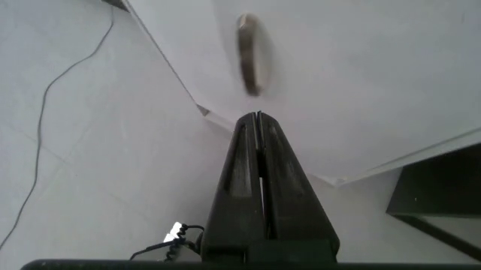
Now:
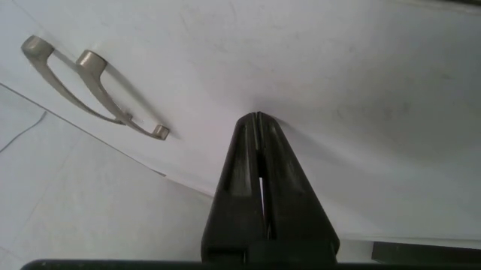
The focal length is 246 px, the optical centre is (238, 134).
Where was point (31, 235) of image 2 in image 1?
[85, 151]
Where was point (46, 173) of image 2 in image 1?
[98, 101]
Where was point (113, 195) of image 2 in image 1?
[158, 126]
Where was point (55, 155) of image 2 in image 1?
[107, 86]
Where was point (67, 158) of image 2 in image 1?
[117, 90]
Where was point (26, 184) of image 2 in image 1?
[81, 108]
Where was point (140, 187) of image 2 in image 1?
[182, 122]
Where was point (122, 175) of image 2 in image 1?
[166, 110]
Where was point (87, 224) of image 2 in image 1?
[133, 148]
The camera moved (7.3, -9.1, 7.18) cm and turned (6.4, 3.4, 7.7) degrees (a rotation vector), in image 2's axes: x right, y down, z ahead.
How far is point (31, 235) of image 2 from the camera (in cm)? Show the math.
Same point in image 1: (85, 151)
Lens distortion: small
Without the rotation = (85, 151) rotated by (-6.4, -3.4, -7.7) degrees = (67, 203)
Shift in x = 67 − 31 = 36 px
Pixels from centre = 67 − 238 = -171 px
Depth = (focal length × move right − pixels from centre × move ahead) ÷ shift = (246 × 7.3 − (-171) × 7.18) ÷ 36 = (1795.8 − (-1227.78)) ÷ 36 = 3023.58 ÷ 36 = 84.0 cm
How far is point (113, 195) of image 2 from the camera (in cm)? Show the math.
Same point in image 1: (158, 126)
Lens distortion: small
Without the rotation = (158, 126) rotated by (-6.4, -3.4, -7.7) degrees = (143, 166)
Shift in x = 143 − 113 = 30 px
Pixels from centre = 143 − 238 = -95 px
Depth = (focal length × move right − pixels from centre × move ahead) ÷ shift = (246 × 7.3 − (-95) × 7.18) ÷ 30 = (1795.8 − (-682.1)) ÷ 30 = 2477.9 ÷ 30 = 82.6 cm
